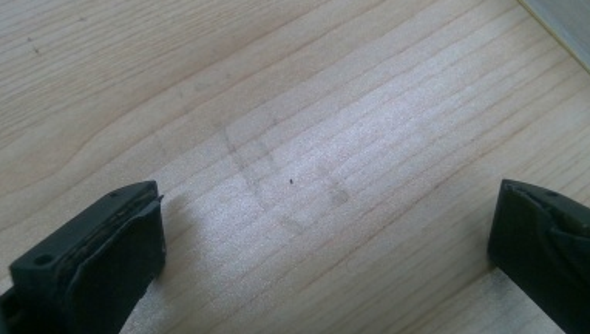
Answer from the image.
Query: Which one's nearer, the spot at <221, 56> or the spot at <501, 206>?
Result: spot at <501, 206>
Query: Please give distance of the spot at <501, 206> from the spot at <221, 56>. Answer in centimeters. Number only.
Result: 9.5
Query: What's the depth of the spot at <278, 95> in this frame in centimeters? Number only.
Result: 11.1
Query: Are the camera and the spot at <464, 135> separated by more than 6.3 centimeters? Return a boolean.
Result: True
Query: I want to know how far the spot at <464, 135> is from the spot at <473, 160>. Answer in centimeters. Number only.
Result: 0.8
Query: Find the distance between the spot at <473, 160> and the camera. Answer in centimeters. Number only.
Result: 10.6
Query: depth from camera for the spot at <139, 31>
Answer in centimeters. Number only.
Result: 11.7
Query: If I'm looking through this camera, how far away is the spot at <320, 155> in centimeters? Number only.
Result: 10.5
